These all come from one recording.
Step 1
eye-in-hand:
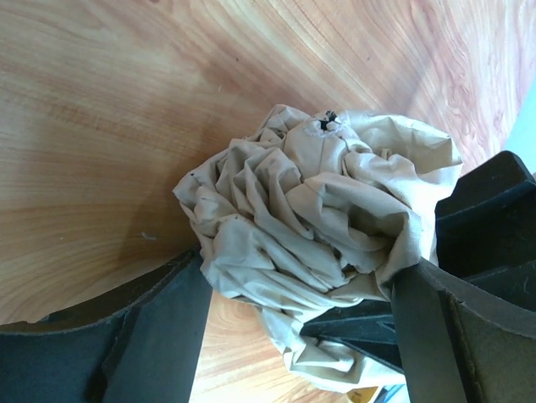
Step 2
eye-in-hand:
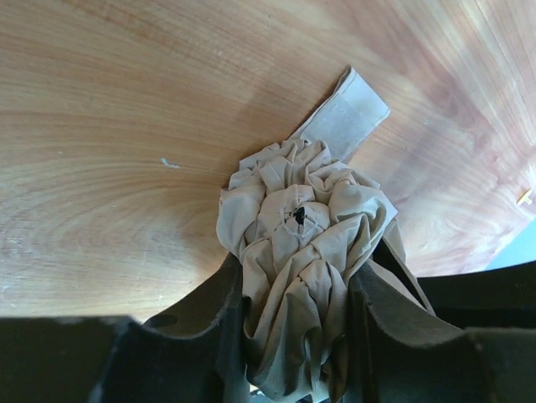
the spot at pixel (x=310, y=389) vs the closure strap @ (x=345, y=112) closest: The spot at pixel (x=310, y=389)
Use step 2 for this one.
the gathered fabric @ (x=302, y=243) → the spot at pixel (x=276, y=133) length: 4.0 cm
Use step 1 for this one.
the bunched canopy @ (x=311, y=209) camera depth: 10.8 cm
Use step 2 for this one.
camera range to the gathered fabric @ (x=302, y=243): 10.7 cm
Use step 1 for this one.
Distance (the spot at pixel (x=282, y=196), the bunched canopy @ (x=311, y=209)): 1.0 cm
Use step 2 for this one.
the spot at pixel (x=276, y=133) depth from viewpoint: 12.4 cm
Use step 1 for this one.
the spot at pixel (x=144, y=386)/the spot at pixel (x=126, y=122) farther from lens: The spot at pixel (x=126, y=122)
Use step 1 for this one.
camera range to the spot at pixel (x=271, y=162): 11.5 cm
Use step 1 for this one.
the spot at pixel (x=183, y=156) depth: 13.0 cm
